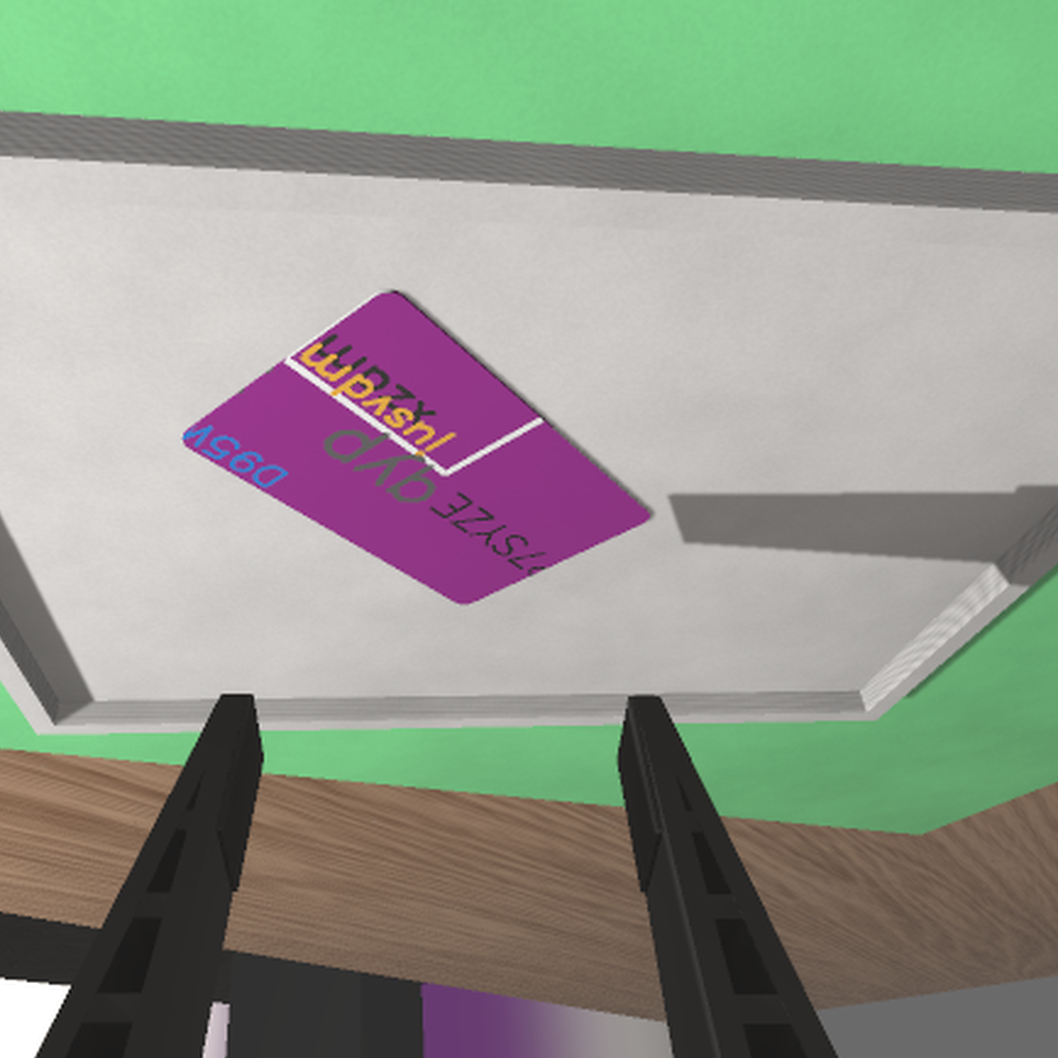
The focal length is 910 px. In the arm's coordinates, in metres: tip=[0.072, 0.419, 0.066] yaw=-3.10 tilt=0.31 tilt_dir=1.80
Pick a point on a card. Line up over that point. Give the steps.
Card: pixel (416, 455)
Where the gripper would land: (425, 453)
Error right in the image ≈ -0.002 m
Error up in the image ≈ -0.001 m
Image right, in the arm's axes = (cos(yaw), sin(yaw)) = (cos(-3.10), sin(-3.10)) = (-0.999, -0.042)
Image up, in the arm's axes = (-sin(yaw), cos(yaw)) = (0.042, -0.999)
Move = error right × image right + error up × image up = -0.002 × (-0.999, -0.042) + (-0.001) × (0.042, -0.999) = (0.002, 0.001) m
New position = tip + move = (0.072, 0.419) + (0.002, 0.001) = (0.074, 0.420) m
Distance to move = √(0.002² + 0.001²) = 0.002 m
Lined up before moving (within 0.02 m)? 0.002 < 0.02, so yes
